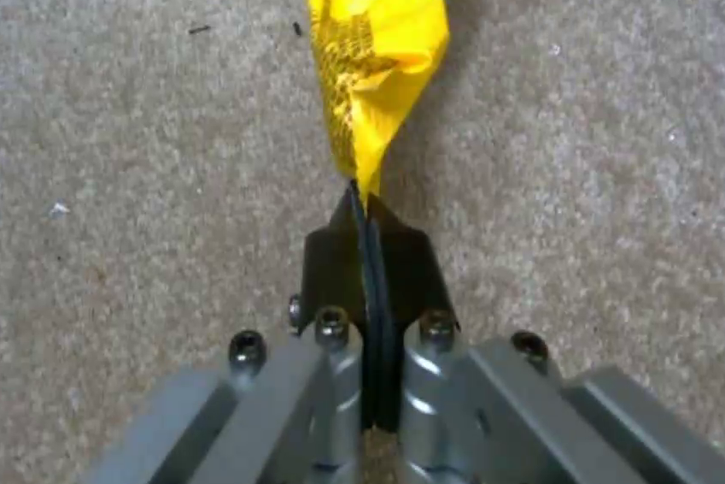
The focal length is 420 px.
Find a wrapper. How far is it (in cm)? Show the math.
Pixel: (371, 33)
Edges: (315, 61), (441, 61)
Size in the image = 441 - 315 = 126 px
True size ~ 3.9 cm
Depth = focal length * true size / size in the image = 420 * 3.9 / 126 = 13.0 cm
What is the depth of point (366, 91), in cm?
12.4
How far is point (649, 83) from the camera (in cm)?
16.2
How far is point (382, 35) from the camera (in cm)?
12.7
